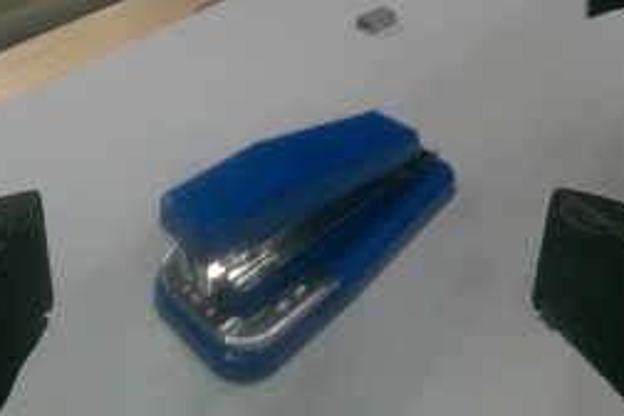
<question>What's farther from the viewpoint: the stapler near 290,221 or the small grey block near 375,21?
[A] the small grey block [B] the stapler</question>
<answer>[A] the small grey block</answer>
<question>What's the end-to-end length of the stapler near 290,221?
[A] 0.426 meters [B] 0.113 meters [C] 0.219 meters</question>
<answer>[B] 0.113 meters</answer>
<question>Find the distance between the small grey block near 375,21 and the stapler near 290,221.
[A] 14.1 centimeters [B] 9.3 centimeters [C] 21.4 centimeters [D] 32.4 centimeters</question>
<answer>[C] 21.4 centimeters</answer>
